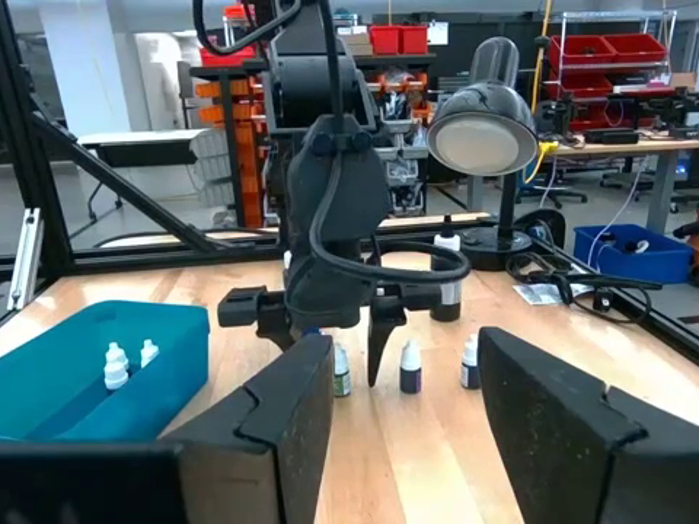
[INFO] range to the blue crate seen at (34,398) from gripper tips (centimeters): 40.5
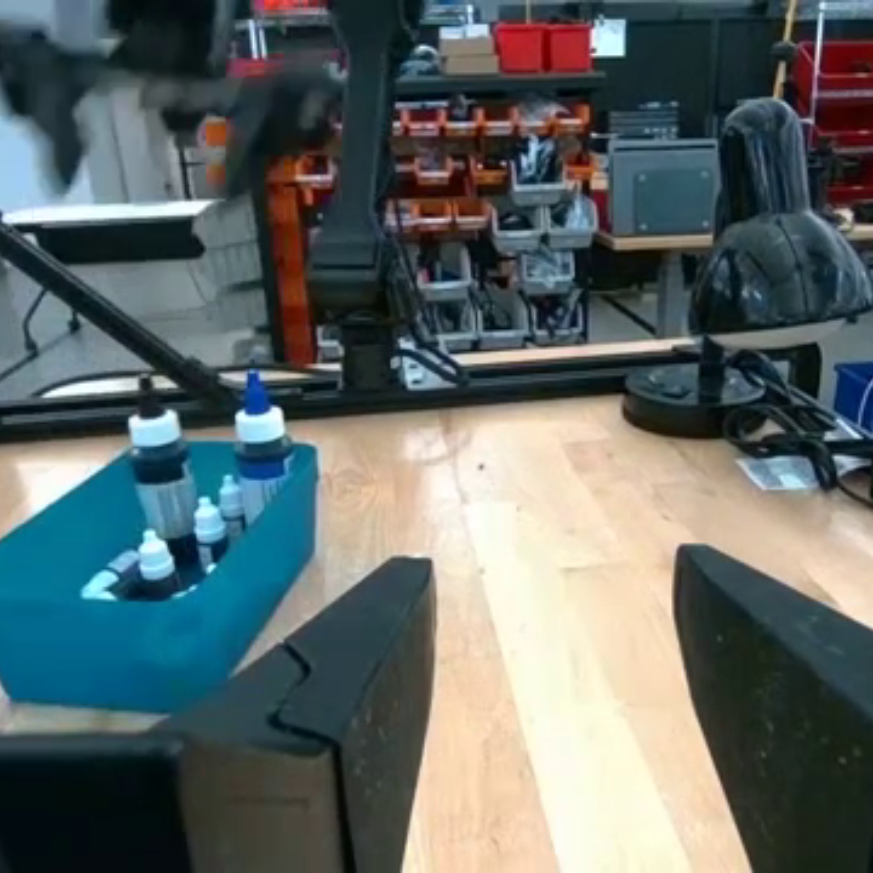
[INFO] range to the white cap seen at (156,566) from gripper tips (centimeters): 35.6
